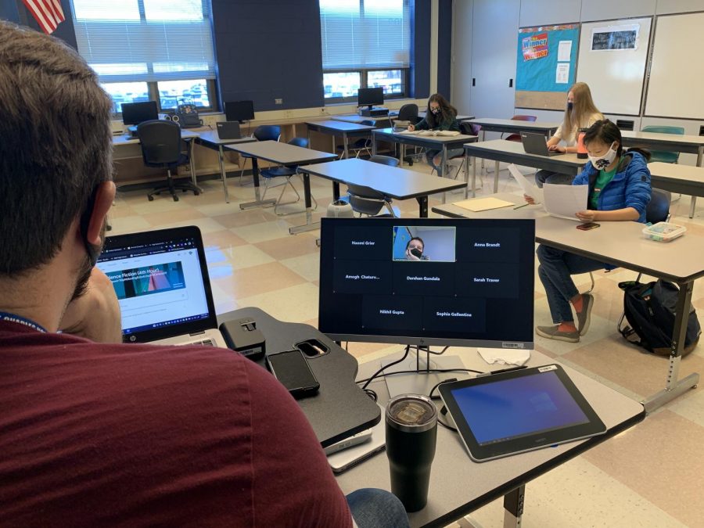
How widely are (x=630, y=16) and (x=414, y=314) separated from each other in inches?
307

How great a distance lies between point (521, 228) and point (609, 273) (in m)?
3.14

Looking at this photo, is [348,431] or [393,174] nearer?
[348,431]

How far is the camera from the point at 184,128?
25.2ft

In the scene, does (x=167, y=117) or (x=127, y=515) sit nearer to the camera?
(x=127, y=515)

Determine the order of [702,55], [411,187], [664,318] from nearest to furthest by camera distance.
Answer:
[664,318], [411,187], [702,55]

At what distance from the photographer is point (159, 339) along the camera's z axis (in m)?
1.47

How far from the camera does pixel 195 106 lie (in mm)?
7898

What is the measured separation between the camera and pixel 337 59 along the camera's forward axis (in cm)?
912

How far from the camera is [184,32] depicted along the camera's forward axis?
7.63 metres

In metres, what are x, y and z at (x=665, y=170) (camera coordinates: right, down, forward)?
(2.59, -0.78, 4.36)

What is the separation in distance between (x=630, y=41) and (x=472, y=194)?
10.9 ft

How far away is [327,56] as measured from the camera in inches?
355

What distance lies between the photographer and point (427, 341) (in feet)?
4.57

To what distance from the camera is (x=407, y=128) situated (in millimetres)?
7137

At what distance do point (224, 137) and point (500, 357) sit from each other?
594 cm

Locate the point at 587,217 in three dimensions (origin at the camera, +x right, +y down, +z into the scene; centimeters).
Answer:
(129, -25, 289)

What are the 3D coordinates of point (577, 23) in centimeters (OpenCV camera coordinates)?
(342, -365, 798)

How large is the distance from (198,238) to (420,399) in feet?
2.67

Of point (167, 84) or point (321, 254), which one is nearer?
point (321, 254)

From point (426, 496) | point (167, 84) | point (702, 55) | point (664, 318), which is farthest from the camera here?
point (167, 84)

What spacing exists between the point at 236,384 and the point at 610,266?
2781 millimetres

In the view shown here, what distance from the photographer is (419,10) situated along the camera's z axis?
9.62 meters
